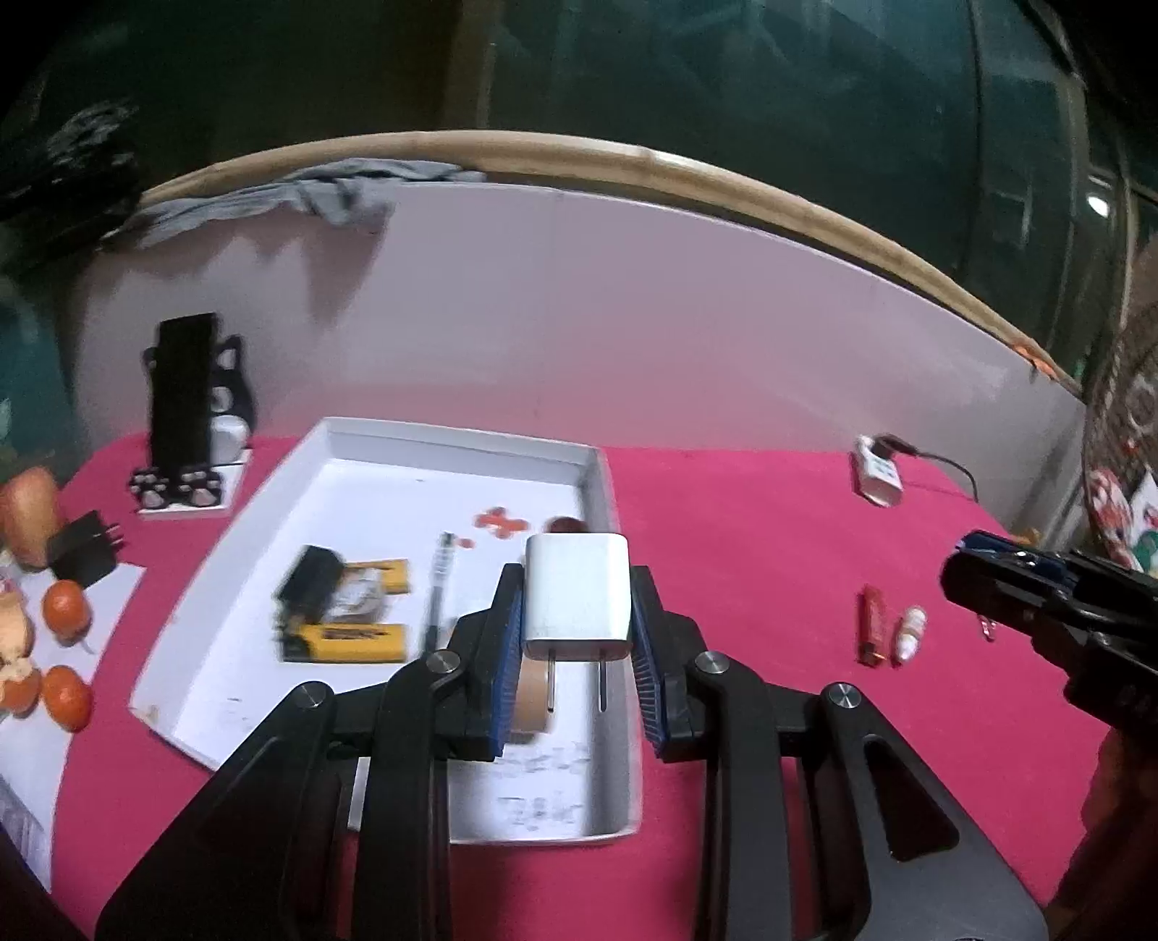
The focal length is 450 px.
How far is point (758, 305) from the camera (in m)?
0.41
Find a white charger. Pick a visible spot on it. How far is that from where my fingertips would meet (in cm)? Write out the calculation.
Where the fingertips would meet: pixel (571, 589), depth ≈ 13.1 cm
White charger: pixel (577, 606), depth ≈ 9.7 cm
Ahead = object depth - fingertip depth = 9.7 - 13.1 = -3.4 cm
Right of the fingertips ≈ 0.1 cm
Down from the fingertips ≈ -0.5 cm
Distance = √(ahead² + right² + down²) = √((-3.4)² + 0.1² + (-0.5)²) = 3.4 cm
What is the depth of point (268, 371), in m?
0.35
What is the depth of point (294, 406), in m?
0.37
